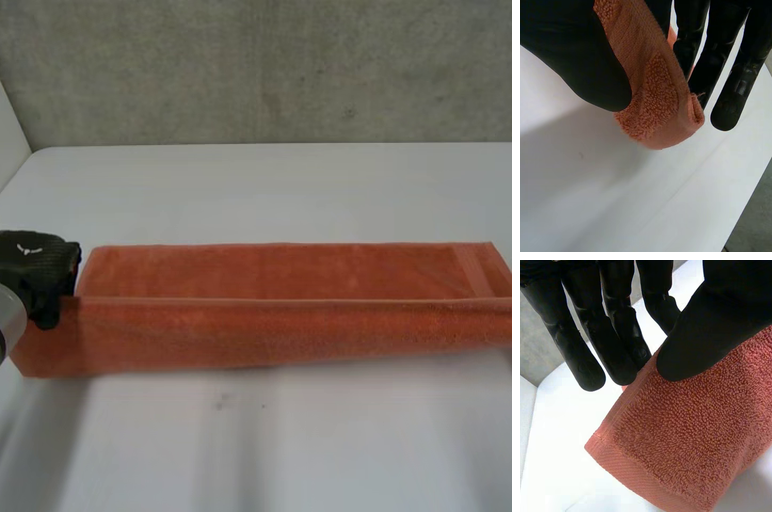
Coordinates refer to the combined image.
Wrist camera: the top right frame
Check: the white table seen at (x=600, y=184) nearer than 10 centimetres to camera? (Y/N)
N

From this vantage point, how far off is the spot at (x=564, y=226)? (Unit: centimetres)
22.9 centimetres

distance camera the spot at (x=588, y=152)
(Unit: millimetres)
258 millimetres

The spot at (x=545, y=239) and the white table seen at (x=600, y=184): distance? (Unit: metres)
0.076 metres

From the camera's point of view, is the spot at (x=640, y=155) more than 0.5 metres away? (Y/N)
N

